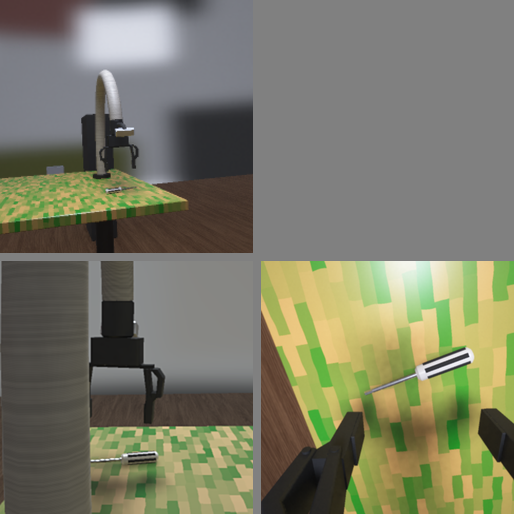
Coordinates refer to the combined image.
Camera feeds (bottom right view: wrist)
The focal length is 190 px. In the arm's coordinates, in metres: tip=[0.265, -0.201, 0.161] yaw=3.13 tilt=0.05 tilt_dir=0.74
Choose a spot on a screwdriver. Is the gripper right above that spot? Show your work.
Screwdriver: pixel (434, 367)
Spot straight below the gripper: (414, 382)
Error right in the picture ≈ 0.018 m
Error up in the picture ≈ 0.024 m
Picture right, in the arm's axes = (cos(yaw), sin(yaw)) = (cos(3.13), sin(3.13)) = (-1.000, 0.012)
Picture up, in the arm's axes = (-sin(yaw), cos(yaw)) = (-0.012, -1.000)
Move = error right × picture right + error up × picture up = 0.018 × (-1.000, 0.012) + 0.024 × (-0.012, -1.000) = (-0.018, -0.024) m
Goal = tip + move = (0.265, -0.201) + (-0.018, -0.024) = (0.247, -0.225) m
Distance to move = √((-0.018)² + (-0.024)²) = 0.030 m
Lined up (within 0.02 m)? 0.030 ≥ 0.02, so no
